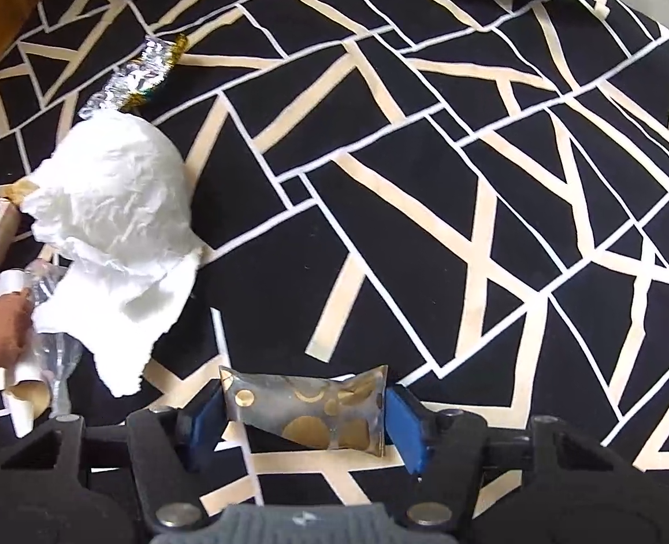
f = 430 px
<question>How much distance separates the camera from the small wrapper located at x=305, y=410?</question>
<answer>134 millimeters</answer>
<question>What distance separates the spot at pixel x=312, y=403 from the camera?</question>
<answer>134 millimeters</answer>
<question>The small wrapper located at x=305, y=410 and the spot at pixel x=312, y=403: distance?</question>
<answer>3 millimeters</answer>
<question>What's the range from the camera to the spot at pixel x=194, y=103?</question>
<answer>211 millimeters</answer>
